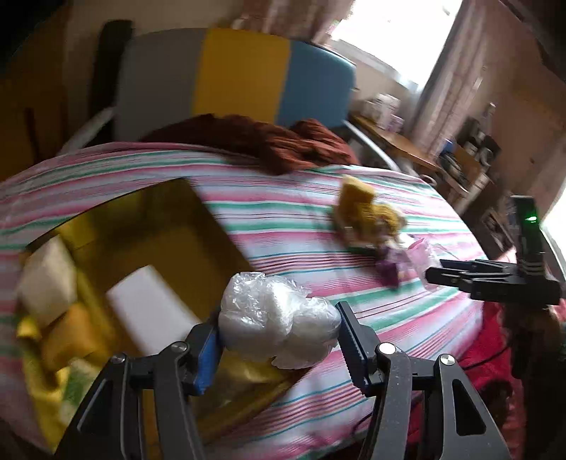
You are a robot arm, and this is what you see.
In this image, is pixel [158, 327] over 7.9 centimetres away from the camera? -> yes
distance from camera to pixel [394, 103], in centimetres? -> 98.1 centimetres
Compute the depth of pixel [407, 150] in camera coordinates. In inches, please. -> 37.8 inches
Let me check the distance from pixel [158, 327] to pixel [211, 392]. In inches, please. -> 3.1 inches
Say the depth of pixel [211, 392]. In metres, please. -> 0.165 metres
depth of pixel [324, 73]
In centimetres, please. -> 76.1 centimetres
